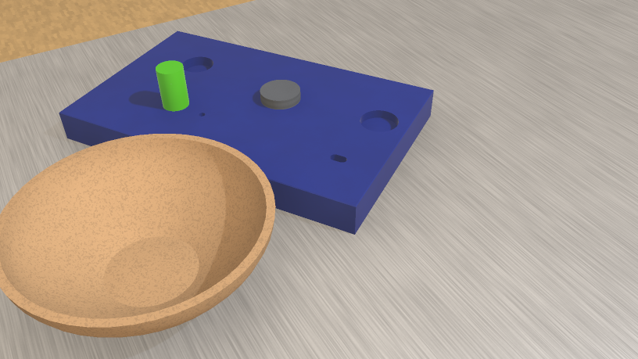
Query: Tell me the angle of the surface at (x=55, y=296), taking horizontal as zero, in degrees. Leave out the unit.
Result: 40
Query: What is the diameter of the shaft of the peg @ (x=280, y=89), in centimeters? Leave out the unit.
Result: 2.7
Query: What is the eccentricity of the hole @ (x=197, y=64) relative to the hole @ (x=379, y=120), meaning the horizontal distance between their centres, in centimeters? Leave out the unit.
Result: 15.1
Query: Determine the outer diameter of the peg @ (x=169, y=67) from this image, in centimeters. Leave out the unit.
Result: 1.8
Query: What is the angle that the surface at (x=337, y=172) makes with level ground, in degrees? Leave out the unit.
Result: 0
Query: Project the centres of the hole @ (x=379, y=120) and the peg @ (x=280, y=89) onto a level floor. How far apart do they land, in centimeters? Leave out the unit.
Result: 7.1
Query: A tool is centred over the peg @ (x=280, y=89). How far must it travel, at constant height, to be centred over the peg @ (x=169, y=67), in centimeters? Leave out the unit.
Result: 7.1
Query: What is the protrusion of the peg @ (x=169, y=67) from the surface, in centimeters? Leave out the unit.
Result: 2.8
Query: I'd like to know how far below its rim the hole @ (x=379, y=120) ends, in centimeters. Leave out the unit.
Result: 0.6
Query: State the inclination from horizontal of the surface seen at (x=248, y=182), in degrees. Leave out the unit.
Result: 66
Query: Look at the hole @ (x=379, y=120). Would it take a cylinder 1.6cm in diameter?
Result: yes
